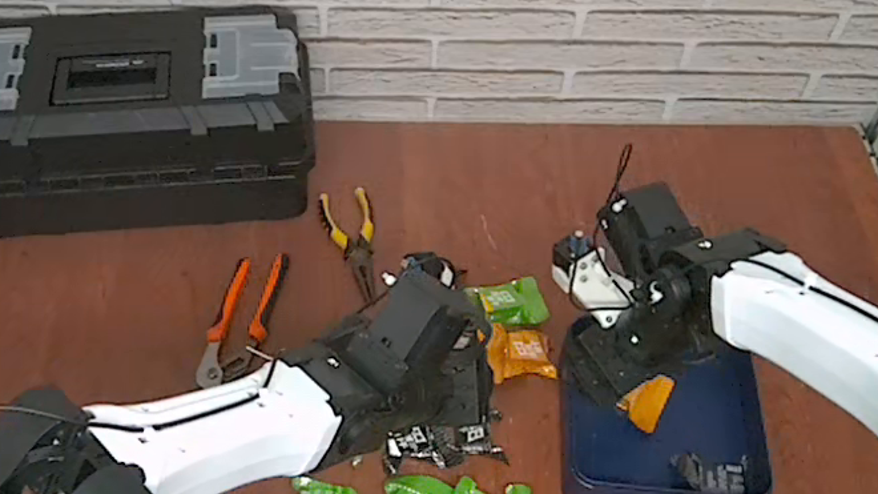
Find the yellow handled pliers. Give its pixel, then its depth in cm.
(369, 224), 111.6 cm
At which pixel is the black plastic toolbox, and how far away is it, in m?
(89, 120), 0.994 m
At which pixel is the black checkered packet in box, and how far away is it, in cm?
(727, 478), 91.1 cm
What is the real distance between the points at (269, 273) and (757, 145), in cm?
64.7
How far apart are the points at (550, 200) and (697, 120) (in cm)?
25.5
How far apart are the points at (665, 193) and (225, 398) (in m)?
0.402
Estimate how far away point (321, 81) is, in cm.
122.6
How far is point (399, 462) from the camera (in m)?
0.937
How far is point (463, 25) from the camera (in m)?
1.158
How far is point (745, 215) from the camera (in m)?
1.149
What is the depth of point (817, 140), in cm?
123.3
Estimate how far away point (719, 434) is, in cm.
96.5
